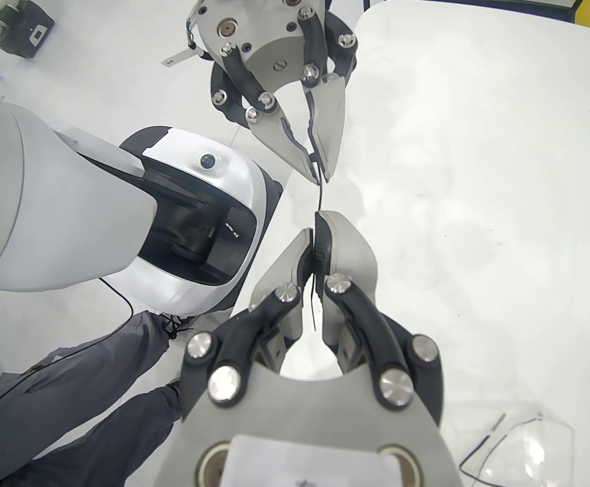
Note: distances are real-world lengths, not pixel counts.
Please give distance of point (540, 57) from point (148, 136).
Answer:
106.3 cm
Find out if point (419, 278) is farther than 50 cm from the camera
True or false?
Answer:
false
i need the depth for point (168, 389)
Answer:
94.4 cm
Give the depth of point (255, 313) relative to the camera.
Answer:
8.2 cm
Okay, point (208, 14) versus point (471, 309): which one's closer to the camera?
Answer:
point (208, 14)
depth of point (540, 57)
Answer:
20.8 cm
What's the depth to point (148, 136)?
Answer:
85.3 cm
